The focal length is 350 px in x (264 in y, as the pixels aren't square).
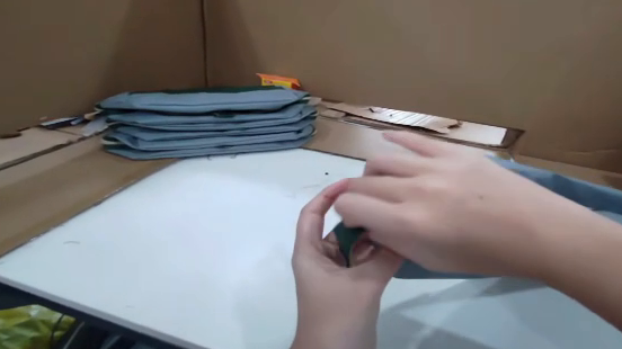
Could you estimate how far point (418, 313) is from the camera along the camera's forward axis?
34.5cm

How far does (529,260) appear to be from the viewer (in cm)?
15.4

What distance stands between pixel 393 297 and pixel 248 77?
0.70 m

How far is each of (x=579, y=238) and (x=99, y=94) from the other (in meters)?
0.70

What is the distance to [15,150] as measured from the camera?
57.8 cm

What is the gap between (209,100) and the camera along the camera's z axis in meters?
0.56

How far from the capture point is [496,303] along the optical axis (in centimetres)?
35.7

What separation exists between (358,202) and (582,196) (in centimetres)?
24.2

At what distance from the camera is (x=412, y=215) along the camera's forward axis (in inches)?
6.35

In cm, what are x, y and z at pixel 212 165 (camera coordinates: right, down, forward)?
(-15.3, -2.3, 57.9)

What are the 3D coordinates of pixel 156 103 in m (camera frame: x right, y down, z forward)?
(-0.228, -0.144, 0.537)

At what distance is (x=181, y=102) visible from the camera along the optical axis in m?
0.55

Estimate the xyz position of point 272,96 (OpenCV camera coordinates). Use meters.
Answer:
(-0.064, -0.178, 0.593)

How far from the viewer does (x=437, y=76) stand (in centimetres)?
65.3

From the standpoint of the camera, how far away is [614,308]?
15.3cm
